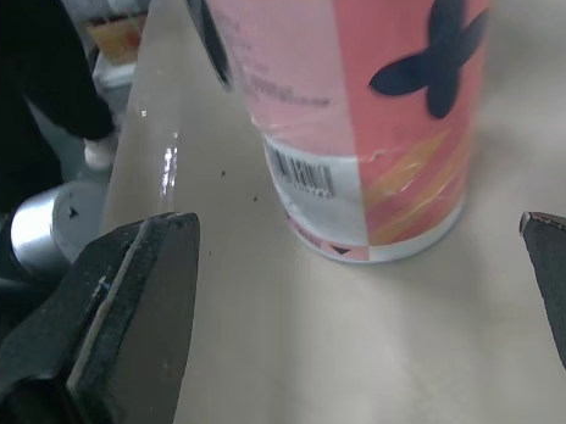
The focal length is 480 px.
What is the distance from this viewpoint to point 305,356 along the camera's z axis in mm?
124

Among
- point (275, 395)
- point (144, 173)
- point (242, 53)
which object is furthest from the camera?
point (144, 173)

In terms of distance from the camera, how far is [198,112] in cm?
18.3

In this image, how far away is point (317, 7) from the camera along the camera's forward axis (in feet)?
0.246

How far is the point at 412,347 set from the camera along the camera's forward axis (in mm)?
119

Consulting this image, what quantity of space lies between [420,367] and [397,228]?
3.5cm

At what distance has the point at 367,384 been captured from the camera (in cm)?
11.7

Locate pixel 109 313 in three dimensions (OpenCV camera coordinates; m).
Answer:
(-0.022, 0.013, 0.063)

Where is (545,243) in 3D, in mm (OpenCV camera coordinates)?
(52, 6, 91)

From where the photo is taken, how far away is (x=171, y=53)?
0.685 ft

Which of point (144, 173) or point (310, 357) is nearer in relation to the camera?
point (310, 357)

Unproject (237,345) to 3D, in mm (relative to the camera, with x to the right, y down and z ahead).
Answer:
(-12, 35, 129)

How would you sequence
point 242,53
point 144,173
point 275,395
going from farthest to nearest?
1. point 144,173
2. point 275,395
3. point 242,53

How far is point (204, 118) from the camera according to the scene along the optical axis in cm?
18.0

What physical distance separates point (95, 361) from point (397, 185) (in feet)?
0.256

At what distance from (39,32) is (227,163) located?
0.822 m

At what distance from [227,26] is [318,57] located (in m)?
0.019

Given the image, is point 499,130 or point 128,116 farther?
point 128,116

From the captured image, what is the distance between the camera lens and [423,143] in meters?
0.103

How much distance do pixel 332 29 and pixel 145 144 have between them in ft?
0.389

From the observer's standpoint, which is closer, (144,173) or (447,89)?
(447,89)

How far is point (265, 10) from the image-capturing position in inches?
3.08
